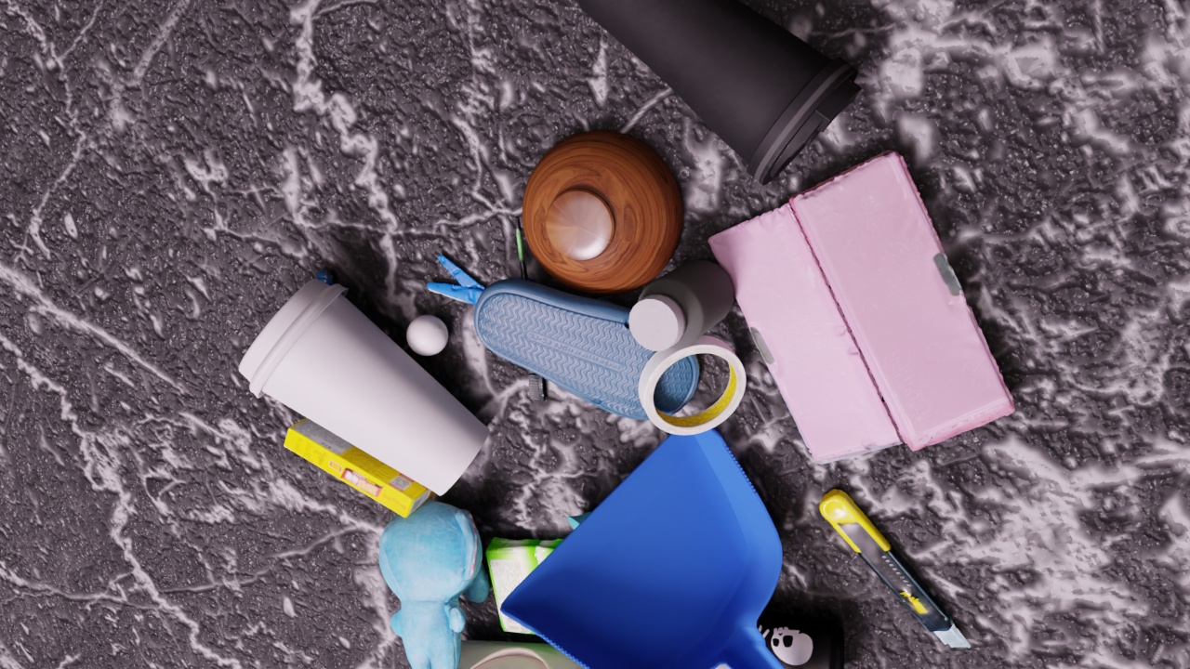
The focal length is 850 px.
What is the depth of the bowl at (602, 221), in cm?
73.5
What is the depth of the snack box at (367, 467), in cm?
88.4
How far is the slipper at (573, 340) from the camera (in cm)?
76.9
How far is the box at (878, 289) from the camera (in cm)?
70.0
